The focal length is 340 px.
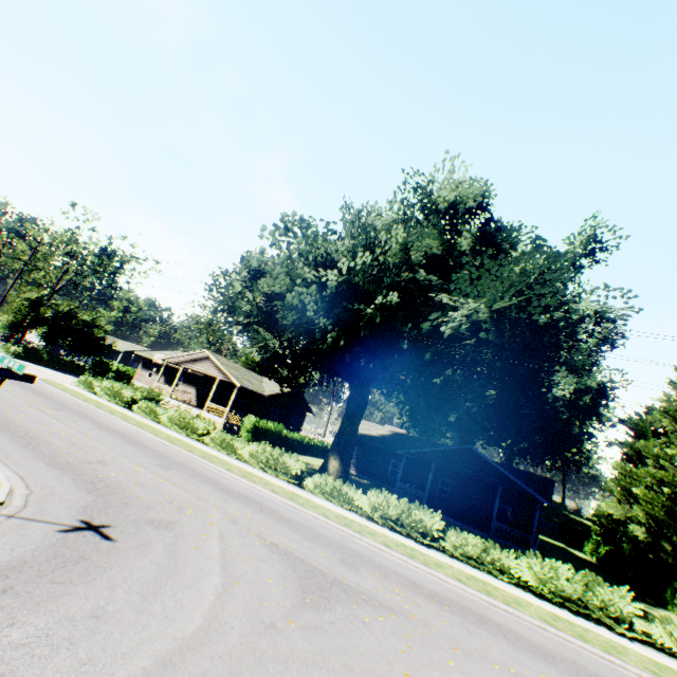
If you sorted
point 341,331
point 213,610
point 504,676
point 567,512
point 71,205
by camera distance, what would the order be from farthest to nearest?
1. point 567,512
2. point 71,205
3. point 341,331
4. point 504,676
5. point 213,610

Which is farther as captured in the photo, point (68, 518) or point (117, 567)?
point (68, 518)

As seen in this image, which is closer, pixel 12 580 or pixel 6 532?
pixel 12 580

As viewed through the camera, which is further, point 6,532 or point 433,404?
point 433,404

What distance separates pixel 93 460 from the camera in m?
11.1

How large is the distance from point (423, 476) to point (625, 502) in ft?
65.6

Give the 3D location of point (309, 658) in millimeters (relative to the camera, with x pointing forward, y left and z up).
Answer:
(5320, 457, -5029)

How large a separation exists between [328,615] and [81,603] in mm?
4336

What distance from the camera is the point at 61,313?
36.0 m

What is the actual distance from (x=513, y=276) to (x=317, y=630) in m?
14.9

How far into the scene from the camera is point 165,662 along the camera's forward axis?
14.2 ft

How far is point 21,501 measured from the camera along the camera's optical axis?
6.95 metres

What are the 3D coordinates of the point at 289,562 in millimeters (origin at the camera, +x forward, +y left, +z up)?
(8570, 1245, -5664)

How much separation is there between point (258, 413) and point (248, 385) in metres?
4.34

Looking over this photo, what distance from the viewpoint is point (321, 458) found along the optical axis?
39.2 metres

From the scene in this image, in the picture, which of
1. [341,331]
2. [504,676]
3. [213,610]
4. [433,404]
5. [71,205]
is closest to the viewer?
[213,610]

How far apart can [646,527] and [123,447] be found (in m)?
35.0

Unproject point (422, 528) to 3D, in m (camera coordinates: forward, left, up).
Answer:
(15.06, -3.74, -8.45)

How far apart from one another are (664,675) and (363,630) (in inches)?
393

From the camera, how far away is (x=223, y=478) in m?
14.7

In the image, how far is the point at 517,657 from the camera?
25.6ft

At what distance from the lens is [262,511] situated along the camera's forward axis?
12.0 meters

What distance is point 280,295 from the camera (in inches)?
908
